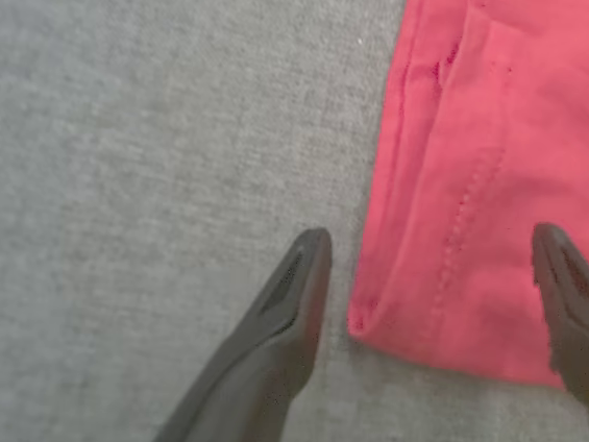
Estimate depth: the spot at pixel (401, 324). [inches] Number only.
4.0
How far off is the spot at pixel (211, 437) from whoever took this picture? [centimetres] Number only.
6.8
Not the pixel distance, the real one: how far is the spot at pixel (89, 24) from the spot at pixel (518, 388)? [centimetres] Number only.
12.6
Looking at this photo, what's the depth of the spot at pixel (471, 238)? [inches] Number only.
4.1
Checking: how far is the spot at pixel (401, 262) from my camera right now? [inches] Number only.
4.0
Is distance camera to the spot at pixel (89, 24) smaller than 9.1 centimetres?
nope
